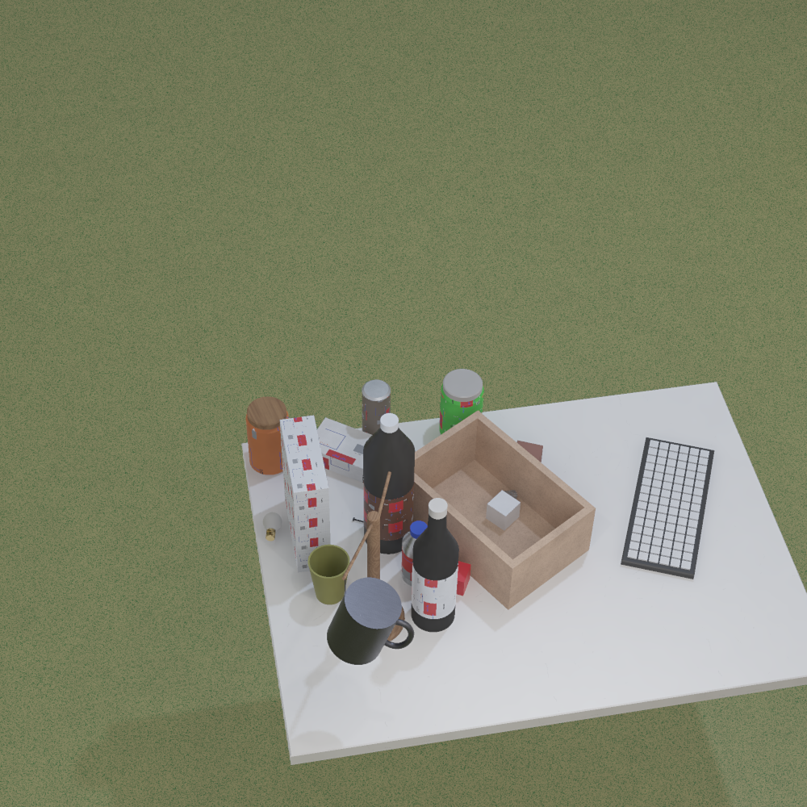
Question: Estimate the camera's range to the box at x=304, y=487. (Unit: m) Number only.
Answer: 2.72

Question: How far would I have to move to get from the bulb at x=271, y=524 to the cup at x=328, y=572 in a straight line? (Unit: m) Number only.
Answer: 0.15

Question: is the camera less than 1 meter away from the cup at x=328, y=572
Return a boolean.
Answer: false

Question: what is distance between the cube at x=503, y=510 and the box at x=304, y=487
(Unit: m) Number only.
Answer: 0.40

Question: Which has the larger depth value, the surface at x=426, y=416 or the surface at x=382, y=441?
Answer: surface at x=426, y=416

